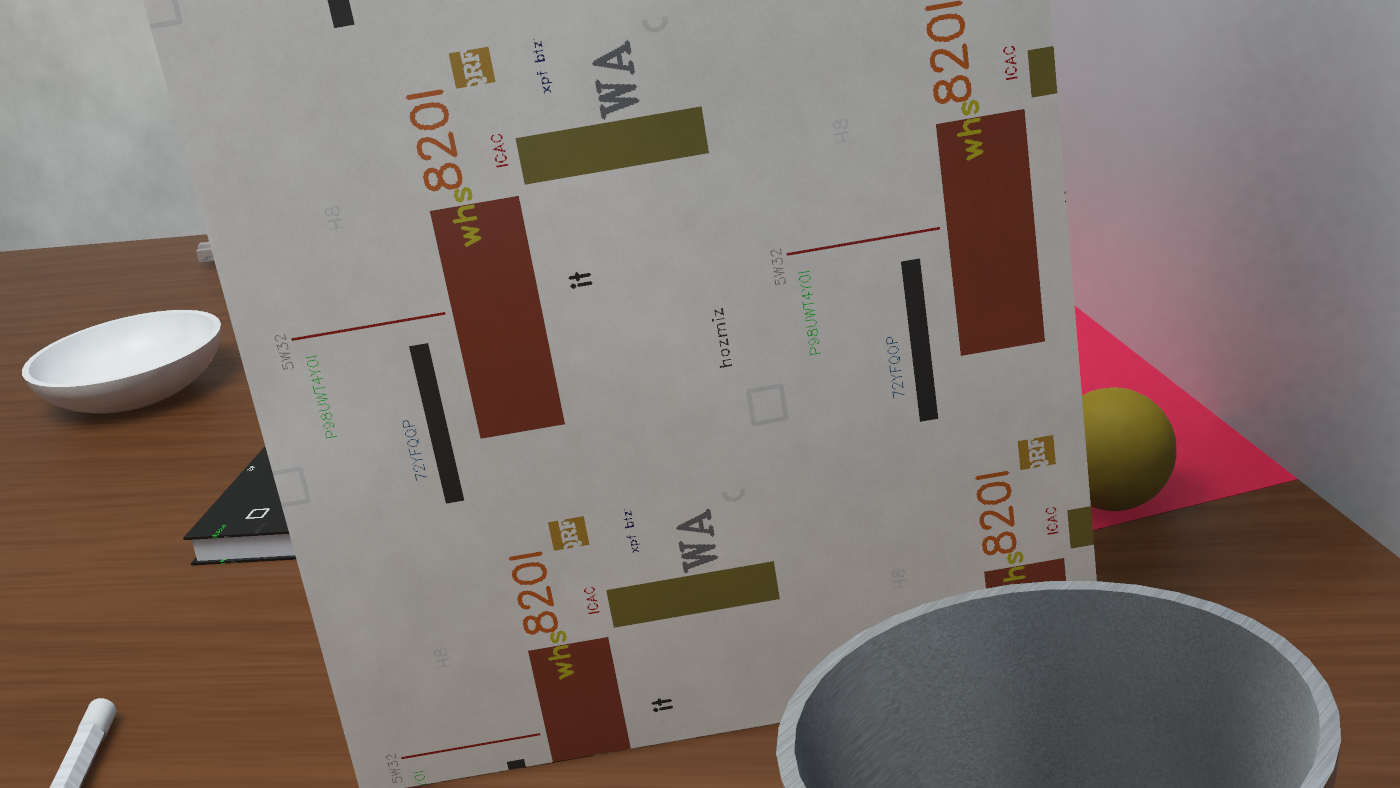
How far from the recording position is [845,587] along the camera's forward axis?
49.0 centimetres

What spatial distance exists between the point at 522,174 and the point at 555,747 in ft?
0.538

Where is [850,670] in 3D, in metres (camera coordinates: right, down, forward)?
(0.027, 0.049, 0.321)

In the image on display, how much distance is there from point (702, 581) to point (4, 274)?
0.719m

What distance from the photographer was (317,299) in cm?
44.9

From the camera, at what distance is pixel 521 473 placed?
47.1cm

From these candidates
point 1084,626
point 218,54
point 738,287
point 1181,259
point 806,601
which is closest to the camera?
point 1084,626

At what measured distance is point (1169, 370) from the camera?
674 mm

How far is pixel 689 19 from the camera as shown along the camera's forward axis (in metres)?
0.429

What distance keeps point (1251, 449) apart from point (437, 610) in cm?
29.0

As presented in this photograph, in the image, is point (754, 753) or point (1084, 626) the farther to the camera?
point (754, 753)

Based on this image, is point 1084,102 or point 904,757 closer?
point 904,757

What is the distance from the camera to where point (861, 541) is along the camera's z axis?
1.592 feet

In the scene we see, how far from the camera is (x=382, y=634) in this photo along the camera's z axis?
1.593 ft

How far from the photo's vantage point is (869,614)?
494mm

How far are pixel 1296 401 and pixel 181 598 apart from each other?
1.260 ft

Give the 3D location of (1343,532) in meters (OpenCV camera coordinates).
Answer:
(0.197, 0.042, 0.554)
